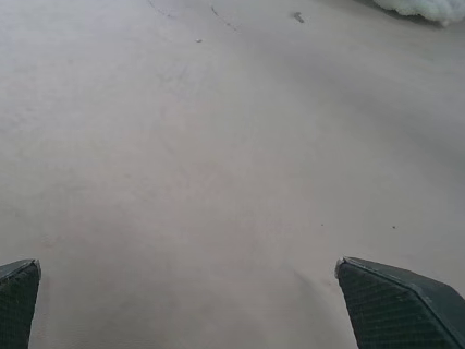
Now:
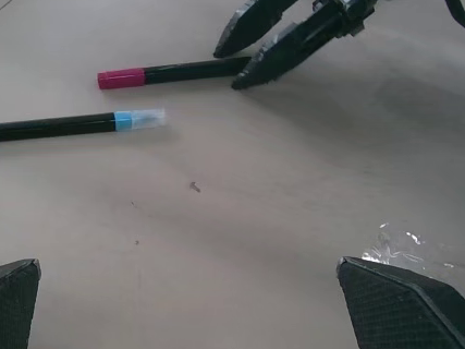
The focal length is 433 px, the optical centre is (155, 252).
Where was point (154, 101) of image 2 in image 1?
out of view
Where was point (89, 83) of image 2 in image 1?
out of view
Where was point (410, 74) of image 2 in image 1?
out of view
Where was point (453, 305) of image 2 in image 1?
on the gripper
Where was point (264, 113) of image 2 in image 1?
out of view
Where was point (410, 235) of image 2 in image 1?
out of view
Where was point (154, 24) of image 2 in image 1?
out of view
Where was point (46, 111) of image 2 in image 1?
out of view
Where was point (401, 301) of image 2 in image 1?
on the gripper
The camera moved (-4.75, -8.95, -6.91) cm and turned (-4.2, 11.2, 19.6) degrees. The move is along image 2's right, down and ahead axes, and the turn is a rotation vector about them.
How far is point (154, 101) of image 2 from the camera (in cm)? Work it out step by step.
In image 1: out of view, so can't triangulate
Estimated depth: about 28.8 cm
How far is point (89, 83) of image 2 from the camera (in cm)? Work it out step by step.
In image 1: out of view, so can't triangulate
Estimated depth: about 29.4 cm
